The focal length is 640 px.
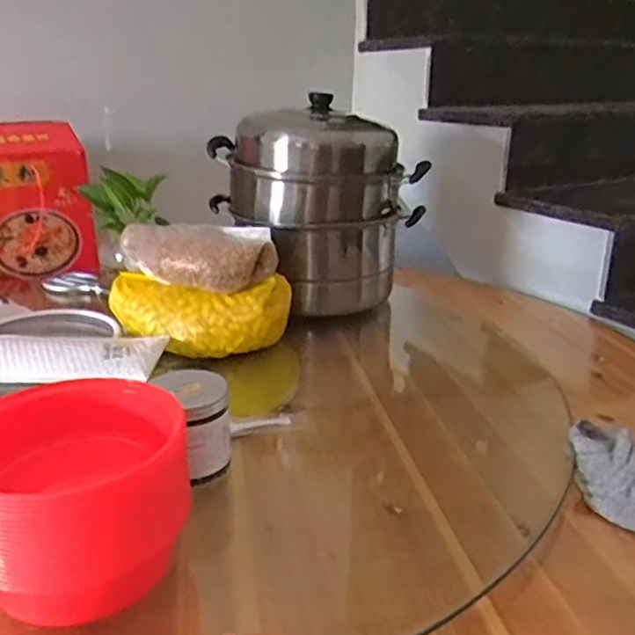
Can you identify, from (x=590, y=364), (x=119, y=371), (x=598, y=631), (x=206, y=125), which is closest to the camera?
(x=598, y=631)

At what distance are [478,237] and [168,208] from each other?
87.4cm

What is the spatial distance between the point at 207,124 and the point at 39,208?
568mm

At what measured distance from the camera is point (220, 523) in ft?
2.041

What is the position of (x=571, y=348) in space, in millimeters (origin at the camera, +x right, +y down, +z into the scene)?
(409, 50, 1029)

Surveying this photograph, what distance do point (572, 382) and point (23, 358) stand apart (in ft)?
2.514

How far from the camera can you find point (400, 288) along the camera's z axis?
1.207 metres

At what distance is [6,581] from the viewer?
438 millimetres

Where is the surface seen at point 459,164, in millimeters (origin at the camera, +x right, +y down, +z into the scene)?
(300, -323, 1348)

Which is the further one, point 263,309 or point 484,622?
point 263,309

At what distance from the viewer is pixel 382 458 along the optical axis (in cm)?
70.7

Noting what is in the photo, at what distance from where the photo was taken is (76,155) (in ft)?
4.191

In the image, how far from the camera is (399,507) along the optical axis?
63.7 centimetres

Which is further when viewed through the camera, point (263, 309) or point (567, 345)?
point (567, 345)

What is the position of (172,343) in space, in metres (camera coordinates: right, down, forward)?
(-0.201, 0.036, 0.885)

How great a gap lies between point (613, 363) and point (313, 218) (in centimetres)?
51.4

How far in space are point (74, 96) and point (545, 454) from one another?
5.340ft

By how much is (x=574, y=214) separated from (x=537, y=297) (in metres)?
0.183

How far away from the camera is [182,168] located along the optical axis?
1720 mm

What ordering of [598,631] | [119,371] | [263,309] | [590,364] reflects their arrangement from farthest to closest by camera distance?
1. [590,364]
2. [263,309]
3. [119,371]
4. [598,631]

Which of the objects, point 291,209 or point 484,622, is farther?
point 291,209

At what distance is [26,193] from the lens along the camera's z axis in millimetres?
1232

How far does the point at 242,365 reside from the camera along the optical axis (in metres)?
0.929
